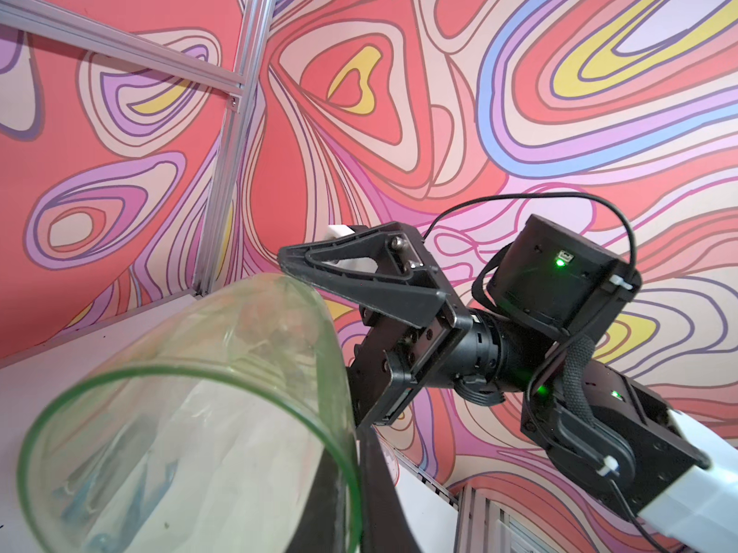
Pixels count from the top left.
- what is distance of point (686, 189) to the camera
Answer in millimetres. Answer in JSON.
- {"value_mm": 395}
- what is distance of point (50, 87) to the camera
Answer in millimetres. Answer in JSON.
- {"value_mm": 365}
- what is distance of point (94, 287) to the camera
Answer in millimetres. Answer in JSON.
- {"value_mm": 535}
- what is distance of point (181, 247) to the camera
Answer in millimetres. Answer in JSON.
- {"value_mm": 670}
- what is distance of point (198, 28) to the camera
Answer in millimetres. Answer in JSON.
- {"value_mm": 477}
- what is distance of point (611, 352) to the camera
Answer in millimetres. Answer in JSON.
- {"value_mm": 475}
